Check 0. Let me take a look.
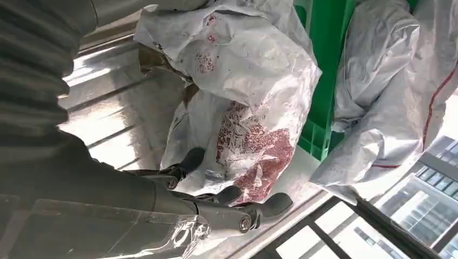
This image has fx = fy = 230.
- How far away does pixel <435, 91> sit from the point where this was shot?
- 0.285 metres
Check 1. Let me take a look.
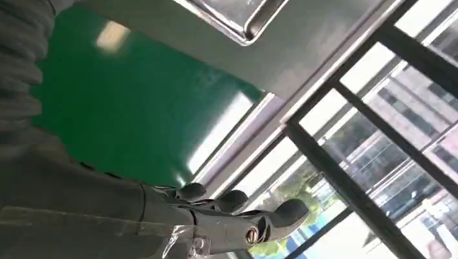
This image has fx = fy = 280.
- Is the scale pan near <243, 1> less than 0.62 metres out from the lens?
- yes
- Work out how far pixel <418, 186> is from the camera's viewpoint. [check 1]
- 1.879 metres
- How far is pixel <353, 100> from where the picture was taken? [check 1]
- 2.184 metres
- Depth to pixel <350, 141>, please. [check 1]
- 2.134 metres
